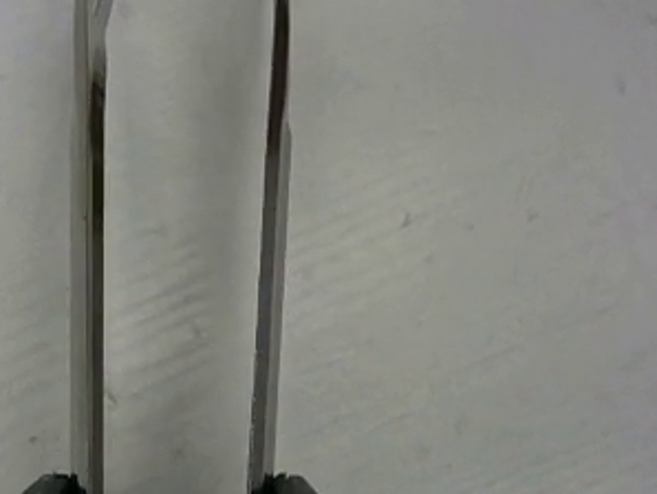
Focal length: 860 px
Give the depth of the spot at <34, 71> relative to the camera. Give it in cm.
19.1 cm from the camera.

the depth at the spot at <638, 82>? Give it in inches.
Roughly 8.8 in from the viewpoint.

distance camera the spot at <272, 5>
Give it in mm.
Somewhere near 208 mm.

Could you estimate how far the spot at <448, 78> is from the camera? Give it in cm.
About 21.3 cm.

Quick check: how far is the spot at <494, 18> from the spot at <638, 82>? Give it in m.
Around 0.038 m.

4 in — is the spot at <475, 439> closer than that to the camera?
no

